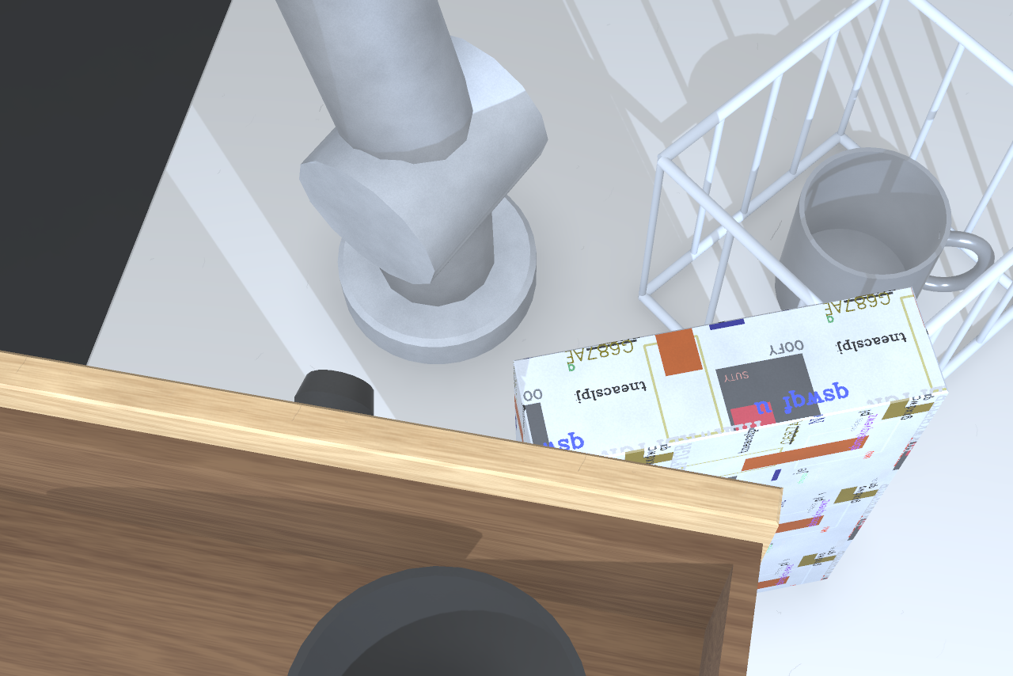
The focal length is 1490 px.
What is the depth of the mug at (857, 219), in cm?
91.1
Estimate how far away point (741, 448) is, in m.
0.653
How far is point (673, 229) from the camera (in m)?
1.013
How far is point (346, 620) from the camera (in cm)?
45.2
